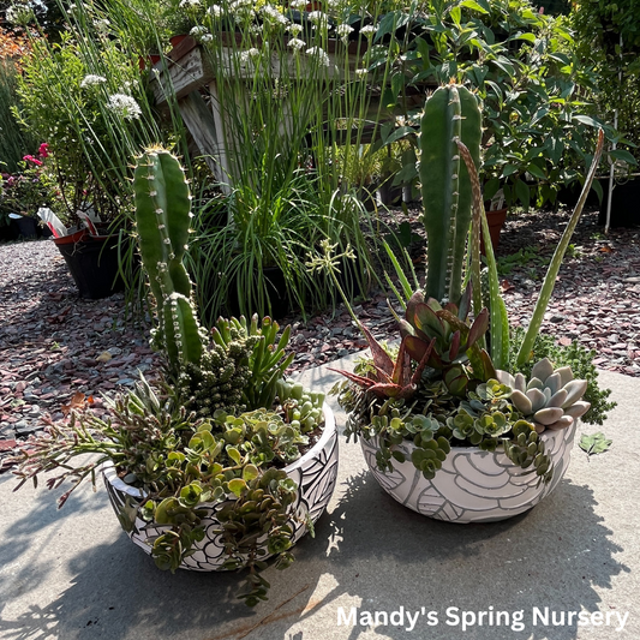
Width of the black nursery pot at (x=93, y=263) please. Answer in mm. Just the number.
189
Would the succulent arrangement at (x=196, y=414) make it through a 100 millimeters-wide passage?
no
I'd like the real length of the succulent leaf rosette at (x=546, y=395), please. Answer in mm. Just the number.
101
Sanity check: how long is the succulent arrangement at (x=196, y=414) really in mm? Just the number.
491
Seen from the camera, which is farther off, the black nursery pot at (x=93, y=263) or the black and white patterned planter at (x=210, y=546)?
black nursery pot
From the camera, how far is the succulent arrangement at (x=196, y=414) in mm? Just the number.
855
